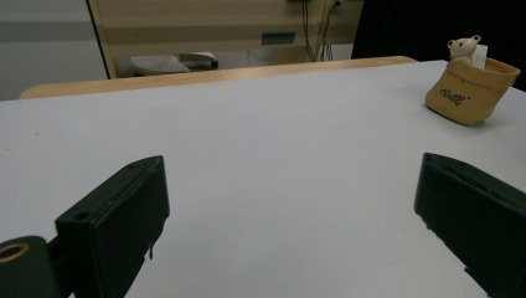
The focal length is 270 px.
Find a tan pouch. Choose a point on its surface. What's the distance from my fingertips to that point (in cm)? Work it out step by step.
Where the fingertips would meet: at (286, 167), depth: about 11.4 cm
Tan pouch: at (463, 97), depth: about 35.5 cm
Forward = object depth - fingertip depth = 35.5 - 11.4 = 24.1 cm
Right of the fingertips: about 25.6 cm
Down from the fingertips: about -7.6 cm
Total distance = sqrt(forward^2 + right^2 + down^2) = sqrt(24.1^2 + 25.6^2 + (-7.6)^2) = 36.0 cm
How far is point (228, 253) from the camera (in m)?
0.189
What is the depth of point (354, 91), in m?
0.433
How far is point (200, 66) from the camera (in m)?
2.000
